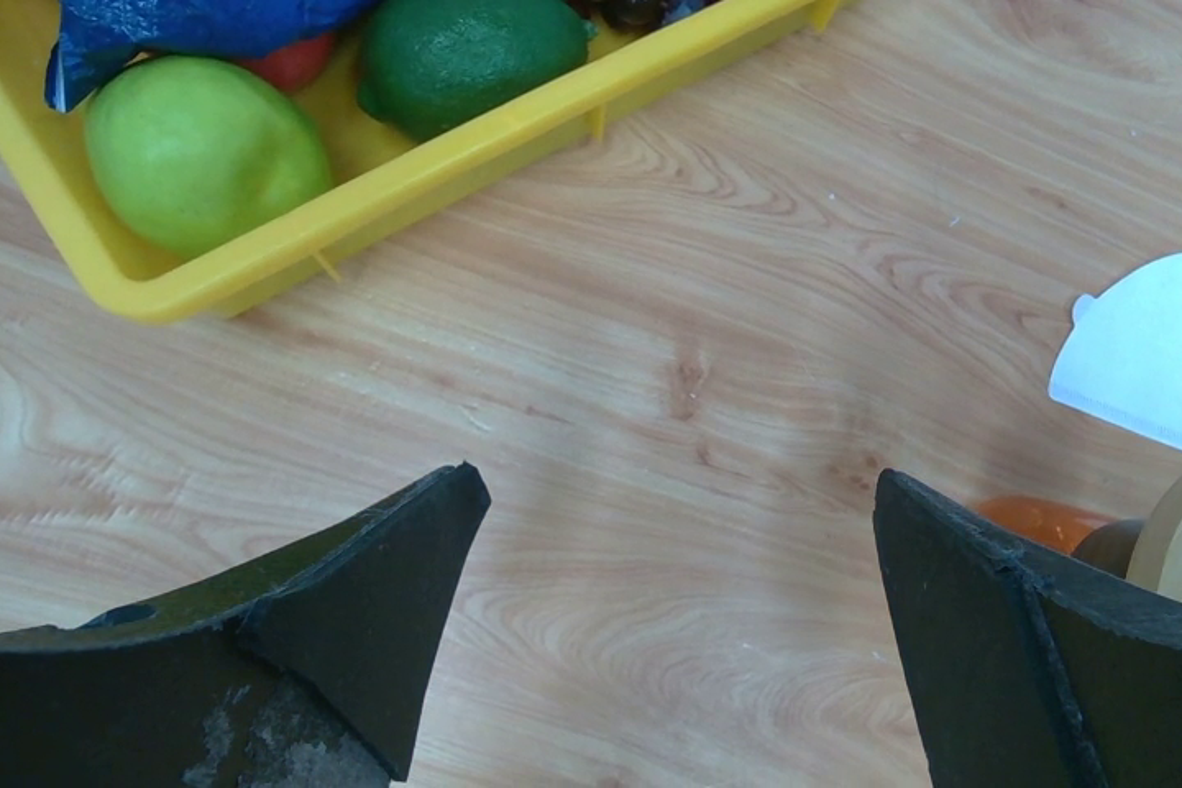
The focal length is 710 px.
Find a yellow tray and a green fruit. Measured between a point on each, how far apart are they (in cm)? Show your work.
Yellow tray: at (399, 179), depth ≈ 24.1 cm
Green fruit: at (206, 151), depth ≈ 22.1 cm
Offset across the image ≈ 5.4 cm
Depth offset = 24.1 - 22.1 = 2.0 cm
Straight-line distance = √(offset across the image² + depth offset²) = √(5.4² + 2.0²) = 5.8 cm
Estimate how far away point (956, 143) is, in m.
0.357
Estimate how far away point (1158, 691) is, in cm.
6.3
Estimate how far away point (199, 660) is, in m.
0.064
